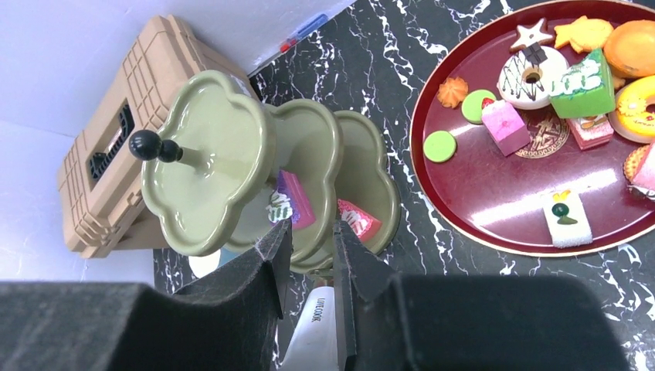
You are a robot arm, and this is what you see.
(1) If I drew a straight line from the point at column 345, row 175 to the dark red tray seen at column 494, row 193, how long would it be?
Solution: 22.4 cm or so.
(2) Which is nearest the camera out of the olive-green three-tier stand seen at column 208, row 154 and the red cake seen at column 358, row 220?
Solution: Pretty sure it's the olive-green three-tier stand.
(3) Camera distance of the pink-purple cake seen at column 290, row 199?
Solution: The pink-purple cake seen at column 290, row 199 sits about 39.8 cm away.
